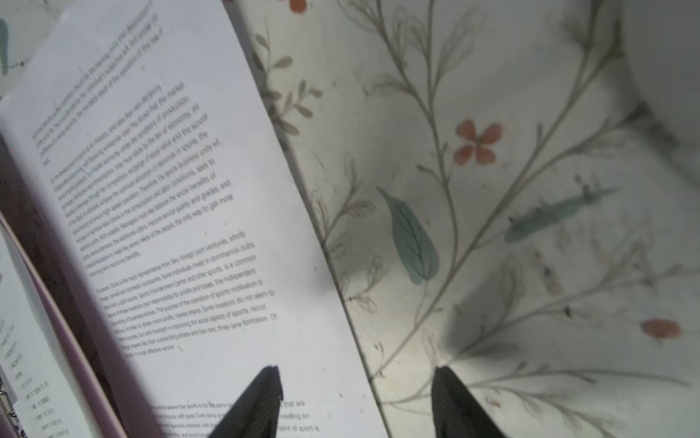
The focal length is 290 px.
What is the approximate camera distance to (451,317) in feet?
0.325

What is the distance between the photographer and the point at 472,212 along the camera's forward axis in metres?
0.089

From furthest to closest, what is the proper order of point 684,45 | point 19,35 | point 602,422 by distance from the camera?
point 19,35, point 602,422, point 684,45

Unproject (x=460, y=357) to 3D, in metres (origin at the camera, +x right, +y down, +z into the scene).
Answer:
(0.039, 0.046, 0.101)

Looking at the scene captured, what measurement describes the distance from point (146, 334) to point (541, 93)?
0.225 meters

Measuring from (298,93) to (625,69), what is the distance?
9.4 centimetres

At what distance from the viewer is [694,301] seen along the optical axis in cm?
7.1

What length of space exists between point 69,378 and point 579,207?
0.260 m

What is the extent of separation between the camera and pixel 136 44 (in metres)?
0.131

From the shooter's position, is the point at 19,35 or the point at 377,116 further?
the point at 19,35

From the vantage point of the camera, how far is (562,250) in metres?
0.081

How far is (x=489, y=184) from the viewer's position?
0.085m

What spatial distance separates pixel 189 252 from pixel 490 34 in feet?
0.496

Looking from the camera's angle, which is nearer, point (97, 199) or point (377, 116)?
point (377, 116)

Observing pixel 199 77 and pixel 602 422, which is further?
pixel 199 77

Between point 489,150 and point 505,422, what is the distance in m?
0.088

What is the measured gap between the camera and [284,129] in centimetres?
11.0

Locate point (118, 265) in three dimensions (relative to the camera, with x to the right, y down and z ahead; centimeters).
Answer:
(-13.7, 2.6, 17.4)

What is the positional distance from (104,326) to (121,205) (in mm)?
90

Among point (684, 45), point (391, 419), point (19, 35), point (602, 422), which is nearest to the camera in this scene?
point (684, 45)

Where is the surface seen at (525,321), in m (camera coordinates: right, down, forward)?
(0.056, 0.030, 0.089)

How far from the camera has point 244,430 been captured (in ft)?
0.224

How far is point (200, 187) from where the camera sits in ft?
0.442
